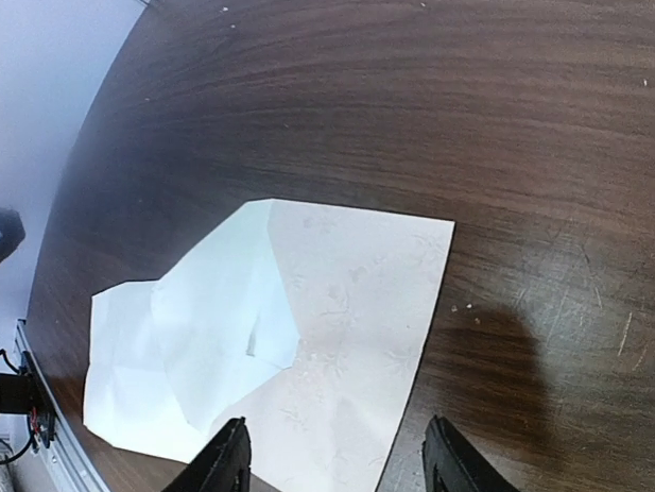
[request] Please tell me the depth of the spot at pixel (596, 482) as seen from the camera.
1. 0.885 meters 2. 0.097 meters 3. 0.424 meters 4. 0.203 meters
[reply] 2.
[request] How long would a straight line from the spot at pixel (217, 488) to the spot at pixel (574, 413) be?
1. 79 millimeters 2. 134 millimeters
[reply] 2.
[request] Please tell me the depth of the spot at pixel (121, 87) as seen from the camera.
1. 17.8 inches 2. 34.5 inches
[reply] 1.
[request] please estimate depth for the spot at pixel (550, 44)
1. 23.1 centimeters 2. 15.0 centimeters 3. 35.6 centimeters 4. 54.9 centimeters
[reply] 2.
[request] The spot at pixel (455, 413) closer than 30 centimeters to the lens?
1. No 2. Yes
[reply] 2.
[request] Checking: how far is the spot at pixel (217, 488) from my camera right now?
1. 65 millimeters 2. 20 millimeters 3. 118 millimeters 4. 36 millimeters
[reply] 1.
